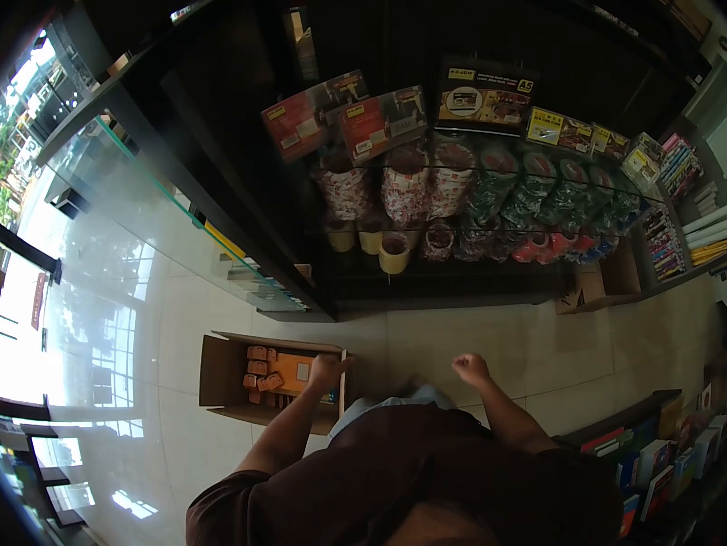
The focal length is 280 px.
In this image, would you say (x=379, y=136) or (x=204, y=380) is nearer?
(x=379, y=136)

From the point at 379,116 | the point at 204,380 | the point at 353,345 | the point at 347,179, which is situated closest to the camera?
the point at 379,116

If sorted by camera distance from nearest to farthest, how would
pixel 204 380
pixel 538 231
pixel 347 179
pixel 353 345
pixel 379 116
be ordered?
pixel 379 116, pixel 347 179, pixel 538 231, pixel 204 380, pixel 353 345

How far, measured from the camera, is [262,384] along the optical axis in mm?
1246

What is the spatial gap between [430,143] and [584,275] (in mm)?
1106

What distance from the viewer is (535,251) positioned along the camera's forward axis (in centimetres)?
80.7

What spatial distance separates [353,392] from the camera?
1426 millimetres

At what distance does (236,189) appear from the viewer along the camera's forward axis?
0.485 meters

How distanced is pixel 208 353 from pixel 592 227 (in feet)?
5.050

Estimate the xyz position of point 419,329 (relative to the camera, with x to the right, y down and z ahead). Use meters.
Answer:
(0.304, 0.308, 1.480)

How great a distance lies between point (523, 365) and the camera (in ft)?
4.167

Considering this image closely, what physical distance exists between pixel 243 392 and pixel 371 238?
1074 mm

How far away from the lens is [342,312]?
142.5 cm

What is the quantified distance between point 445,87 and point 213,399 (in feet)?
4.516

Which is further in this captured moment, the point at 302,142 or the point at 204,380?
the point at 204,380

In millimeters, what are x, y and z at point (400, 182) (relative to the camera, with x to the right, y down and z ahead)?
(73, -186, 547)

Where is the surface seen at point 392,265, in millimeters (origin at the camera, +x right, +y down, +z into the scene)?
(92, -24, 890)

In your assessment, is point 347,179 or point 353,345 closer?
point 347,179

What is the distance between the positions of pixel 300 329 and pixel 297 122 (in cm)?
119.6

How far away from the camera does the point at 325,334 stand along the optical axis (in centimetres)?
149.1

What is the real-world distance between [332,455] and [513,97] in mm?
724

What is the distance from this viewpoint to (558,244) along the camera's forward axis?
0.780m

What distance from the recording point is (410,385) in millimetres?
1432
